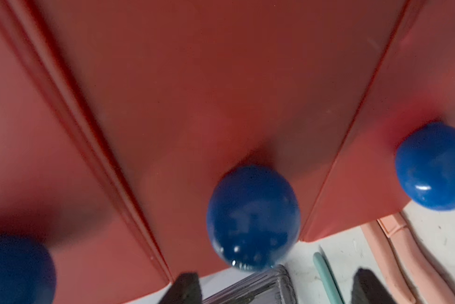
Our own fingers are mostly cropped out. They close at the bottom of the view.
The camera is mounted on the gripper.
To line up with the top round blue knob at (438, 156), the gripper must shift right.
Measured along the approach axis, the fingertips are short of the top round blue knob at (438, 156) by 3.2 centimetres.
